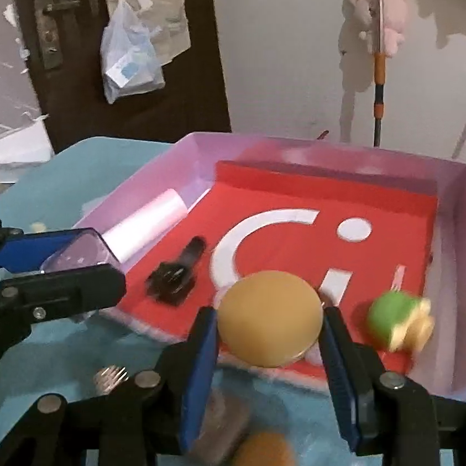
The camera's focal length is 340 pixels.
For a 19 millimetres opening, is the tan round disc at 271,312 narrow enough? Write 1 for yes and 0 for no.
0
